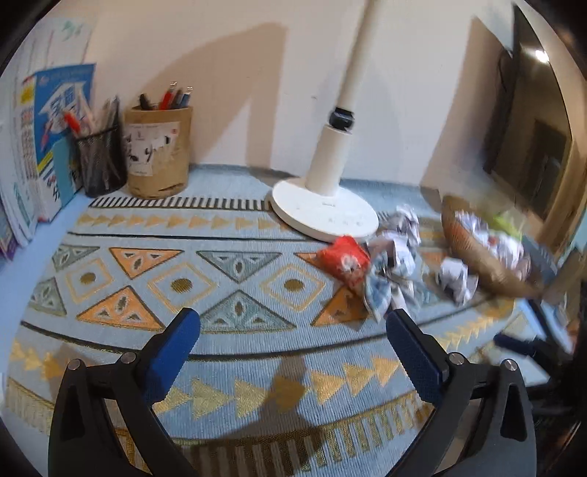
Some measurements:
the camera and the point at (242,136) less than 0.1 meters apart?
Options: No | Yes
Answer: No
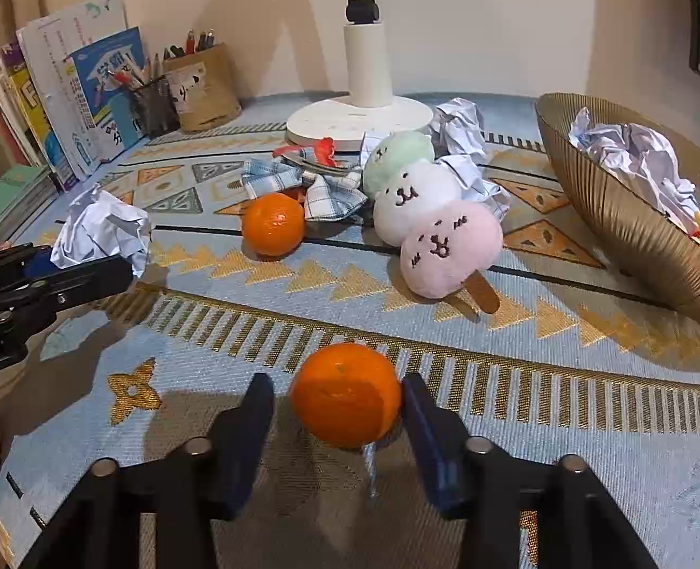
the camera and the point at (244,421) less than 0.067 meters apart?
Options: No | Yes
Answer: No
